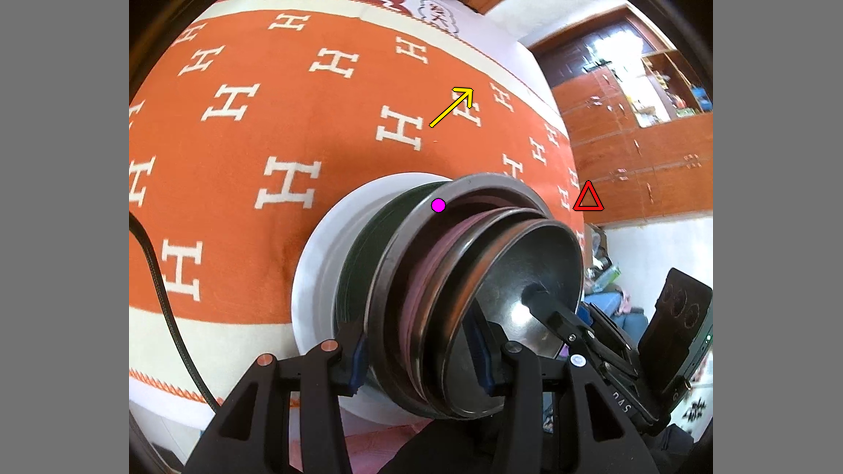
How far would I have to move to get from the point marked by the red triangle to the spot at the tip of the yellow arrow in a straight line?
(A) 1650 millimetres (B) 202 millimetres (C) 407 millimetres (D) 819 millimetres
A
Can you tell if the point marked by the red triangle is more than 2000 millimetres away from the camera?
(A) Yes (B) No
B
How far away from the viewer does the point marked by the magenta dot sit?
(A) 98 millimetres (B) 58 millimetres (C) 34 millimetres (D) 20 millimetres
A
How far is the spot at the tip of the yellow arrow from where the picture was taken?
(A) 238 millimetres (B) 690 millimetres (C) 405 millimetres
A
